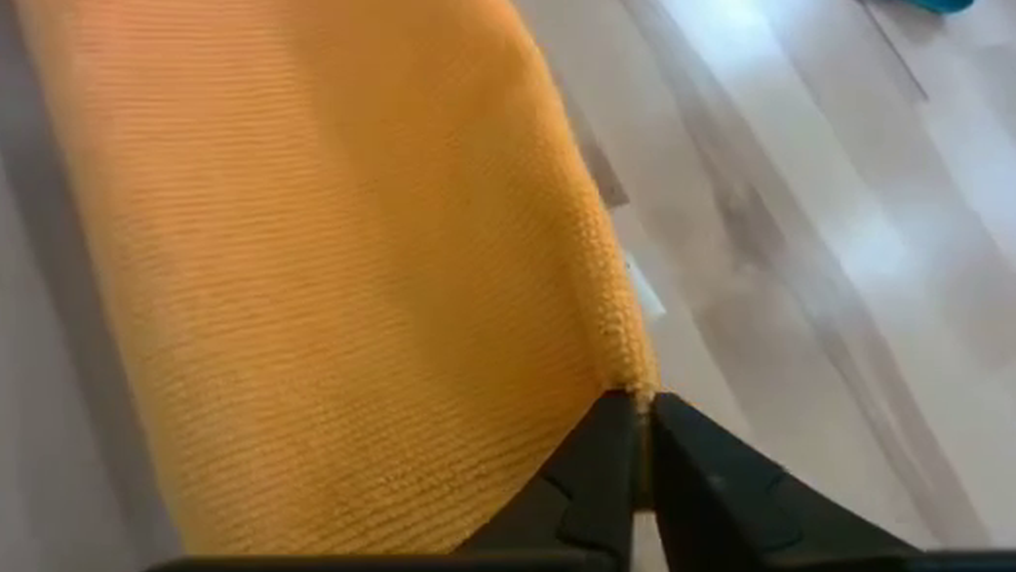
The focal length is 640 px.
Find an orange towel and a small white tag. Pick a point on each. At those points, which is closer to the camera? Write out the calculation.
Orange towel: at (371, 305), depth ≈ 13.2 cm
Small white tag: at (658, 305), depth ≈ 16.8 cm
Compare the depths: 13.2 < 16.8
Closer: orange towel
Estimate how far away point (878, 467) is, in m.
0.175
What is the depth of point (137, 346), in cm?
11.6
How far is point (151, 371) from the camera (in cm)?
11.5
